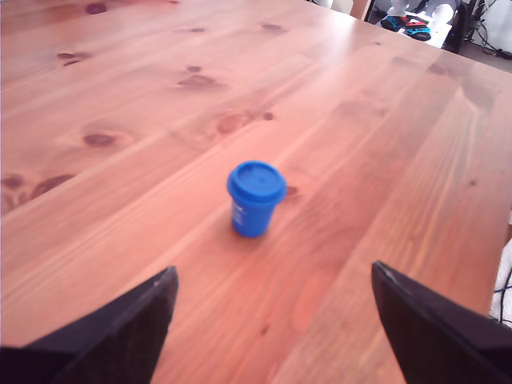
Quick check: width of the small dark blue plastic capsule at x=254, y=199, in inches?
Approx. 1.2 inches
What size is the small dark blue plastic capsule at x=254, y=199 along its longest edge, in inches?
Approx. 1.9 inches
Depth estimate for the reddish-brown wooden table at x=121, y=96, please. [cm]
Approx. 33.5 centimeters
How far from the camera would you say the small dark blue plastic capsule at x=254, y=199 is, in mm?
Approx. 208 millimeters
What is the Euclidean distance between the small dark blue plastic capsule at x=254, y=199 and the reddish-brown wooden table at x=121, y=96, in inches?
Approx. 7.9 inches
